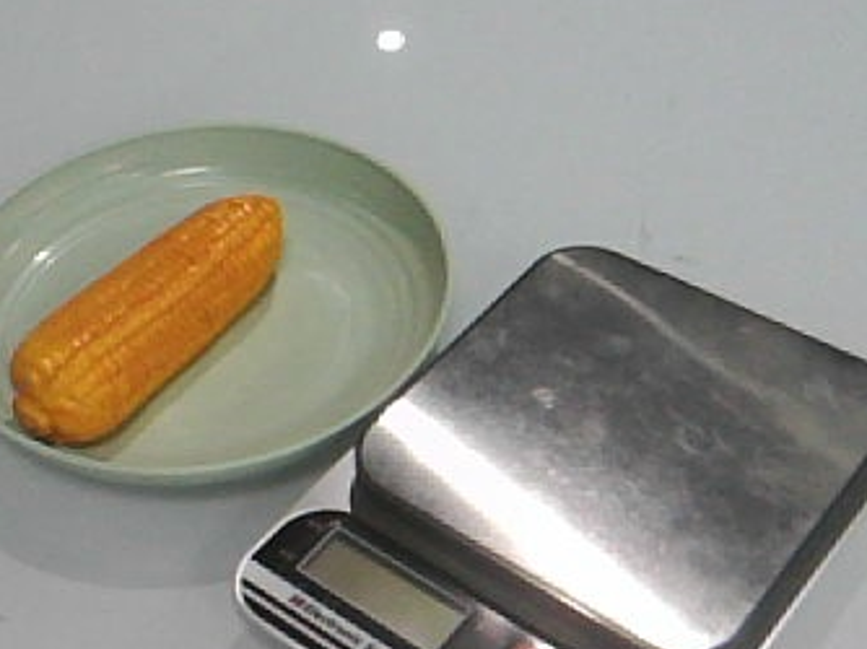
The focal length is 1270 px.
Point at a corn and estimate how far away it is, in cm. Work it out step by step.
Location: (107, 351)
Endpoints: (112, 271), (190, 359)
Apparent size = sqrt((190 - 112)^2 + (359 - 271)^2) = 118 px
Real size: about 4.2 cm
Depth = focal length * real size / apparent size = 1270 * 4.2 / 118 = 45.2 cm
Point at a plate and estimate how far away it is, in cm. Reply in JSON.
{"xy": [349, 315], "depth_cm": 50.0}
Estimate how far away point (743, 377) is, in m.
0.426
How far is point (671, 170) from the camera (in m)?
0.561
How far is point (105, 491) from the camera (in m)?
0.461
